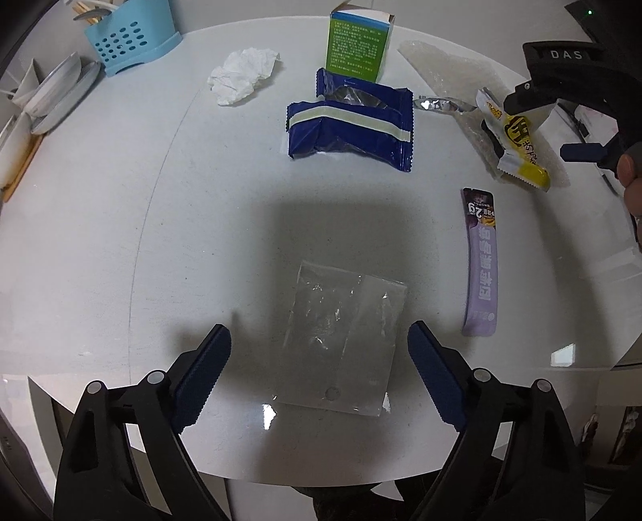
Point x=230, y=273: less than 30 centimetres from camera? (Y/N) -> Y
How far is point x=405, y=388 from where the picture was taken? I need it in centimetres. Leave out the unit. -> 12.1
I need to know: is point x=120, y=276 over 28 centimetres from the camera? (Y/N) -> N
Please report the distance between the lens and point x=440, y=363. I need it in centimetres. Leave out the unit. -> 7.7
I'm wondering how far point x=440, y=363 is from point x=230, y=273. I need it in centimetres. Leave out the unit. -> 11.5
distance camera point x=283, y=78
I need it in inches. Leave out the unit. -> 7.3
